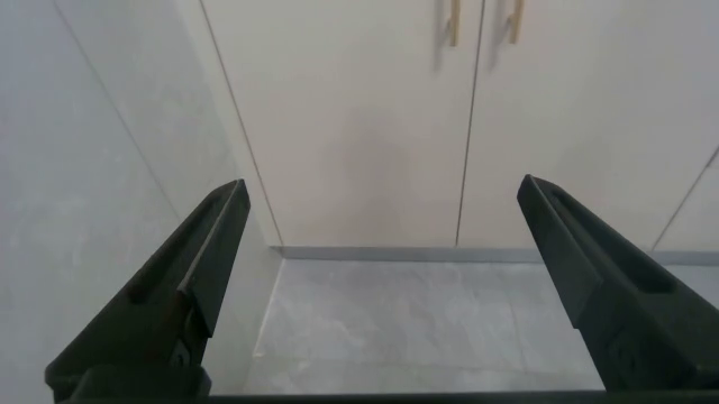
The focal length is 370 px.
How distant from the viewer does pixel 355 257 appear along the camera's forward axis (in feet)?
3.102

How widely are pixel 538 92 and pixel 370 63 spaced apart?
0.897ft

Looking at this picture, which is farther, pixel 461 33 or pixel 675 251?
pixel 675 251

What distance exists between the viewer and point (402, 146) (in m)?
0.664

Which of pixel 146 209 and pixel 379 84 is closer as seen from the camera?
pixel 146 209

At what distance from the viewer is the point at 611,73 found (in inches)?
21.82

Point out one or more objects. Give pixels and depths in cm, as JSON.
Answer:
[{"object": "white double cabinet doors", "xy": [371, 101], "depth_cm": 61.2}]

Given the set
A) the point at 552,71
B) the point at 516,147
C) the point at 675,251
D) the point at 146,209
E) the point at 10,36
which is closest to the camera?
the point at 10,36

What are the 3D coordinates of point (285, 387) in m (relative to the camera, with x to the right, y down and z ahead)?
(-0.145, 0.359, 0.720)

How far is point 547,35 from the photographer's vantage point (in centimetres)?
52.5

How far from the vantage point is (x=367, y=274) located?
3.011ft

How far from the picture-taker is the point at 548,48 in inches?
21.17

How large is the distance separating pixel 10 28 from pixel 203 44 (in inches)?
10.73

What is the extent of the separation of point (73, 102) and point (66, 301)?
0.207 m

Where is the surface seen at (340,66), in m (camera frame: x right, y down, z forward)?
(-0.029, -0.222, 0.577)

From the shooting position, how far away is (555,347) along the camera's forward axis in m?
0.741

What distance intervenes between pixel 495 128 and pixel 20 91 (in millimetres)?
622

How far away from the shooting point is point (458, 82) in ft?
1.904
